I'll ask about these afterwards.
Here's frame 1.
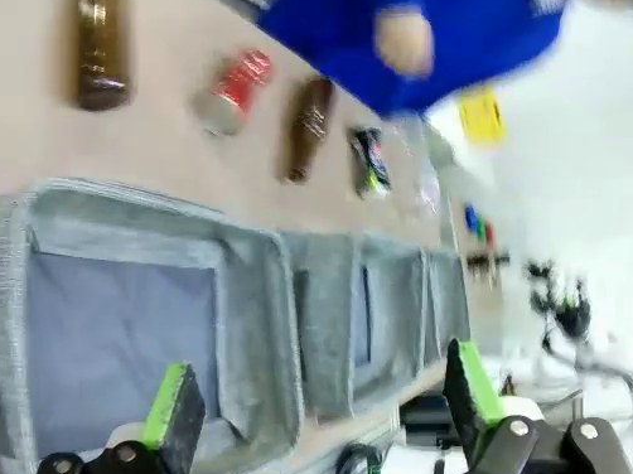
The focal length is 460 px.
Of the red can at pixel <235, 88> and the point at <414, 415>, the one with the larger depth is the point at <414, 415>.
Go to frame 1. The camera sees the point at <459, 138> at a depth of 2.01 m.
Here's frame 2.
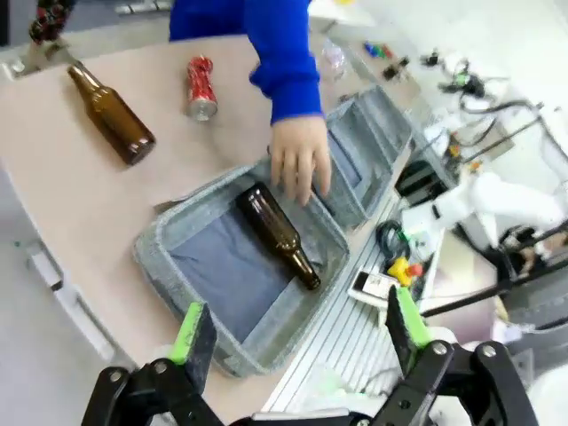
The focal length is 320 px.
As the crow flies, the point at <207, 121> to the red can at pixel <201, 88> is 0.06 m.
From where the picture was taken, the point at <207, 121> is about 0.55 m away.
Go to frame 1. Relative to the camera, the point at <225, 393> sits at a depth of 0.44 m.
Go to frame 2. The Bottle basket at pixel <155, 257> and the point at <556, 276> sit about 3.75 m from each other.
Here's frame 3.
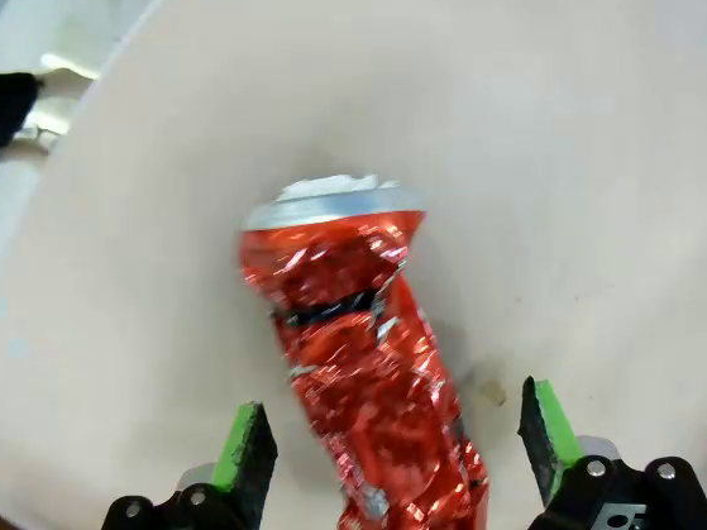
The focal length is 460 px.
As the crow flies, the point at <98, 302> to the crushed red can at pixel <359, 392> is 0.11 m.
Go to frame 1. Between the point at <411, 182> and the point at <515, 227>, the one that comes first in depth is the point at <411, 182>.
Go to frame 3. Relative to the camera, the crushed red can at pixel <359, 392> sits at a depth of 0.12 m.
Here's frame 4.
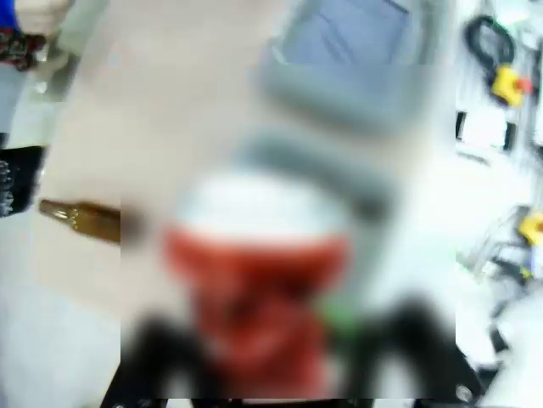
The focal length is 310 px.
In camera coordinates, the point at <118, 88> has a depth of 0.42 m.
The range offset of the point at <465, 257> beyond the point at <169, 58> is 0.18 m.
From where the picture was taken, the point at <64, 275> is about 0.44 m away.
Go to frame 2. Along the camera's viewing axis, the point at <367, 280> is 0.84 m out.
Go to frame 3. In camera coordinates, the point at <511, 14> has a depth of 0.14 m.
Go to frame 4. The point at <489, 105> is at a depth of 0.59 m.
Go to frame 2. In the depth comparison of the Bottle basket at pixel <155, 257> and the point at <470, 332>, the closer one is the Bottle basket at pixel <155, 257>.
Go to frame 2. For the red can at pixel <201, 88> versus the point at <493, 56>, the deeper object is the point at <493, 56>.
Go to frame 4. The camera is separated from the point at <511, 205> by 0.60 m.
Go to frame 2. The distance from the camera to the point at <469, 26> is 2.26 m.
